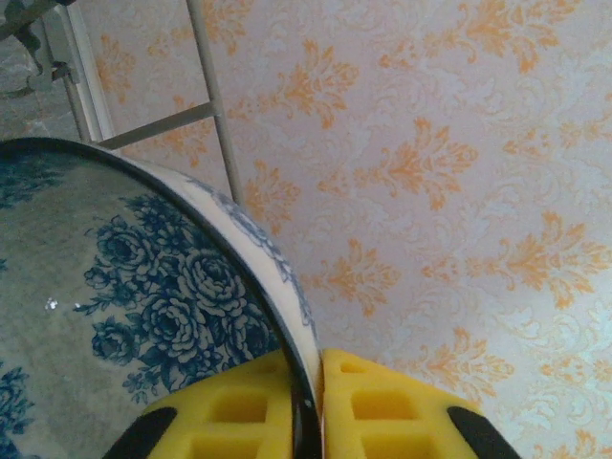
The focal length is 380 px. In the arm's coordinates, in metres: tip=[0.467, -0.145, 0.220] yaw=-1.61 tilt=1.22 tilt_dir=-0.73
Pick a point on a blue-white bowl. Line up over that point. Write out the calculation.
Blue-white bowl: pixel (124, 287)
Spot straight below the gripper: (104, 365)
Error right in the image ≈ -0.006 m (measured parallel to the ground, though from here the point appears right of the landing spot)
Error up in the image ≈ 0.026 m
Image right, in the arm's axes = (cos(yaw), sin(yaw)) = (cos(-1.61), sin(-1.61)) = (-0.039, -0.999)
Image up, in the arm's axes = (-sin(yaw), cos(yaw)) = (0.999, -0.039)
Move = error right * image right + error up * image up = -0.006 * (-0.039, -0.999) + 0.026 * (0.999, -0.039) = (0.026, 0.005) m
Goal = tip + move = (0.467, -0.145) + (0.026, 0.005) = (0.493, -0.140) m
Length of the move = sqrt(0.026^2 + 0.005^2) = 0.026 m
Lined up before moving (within 0.02 m)? 0.026 >= 0.02, so no
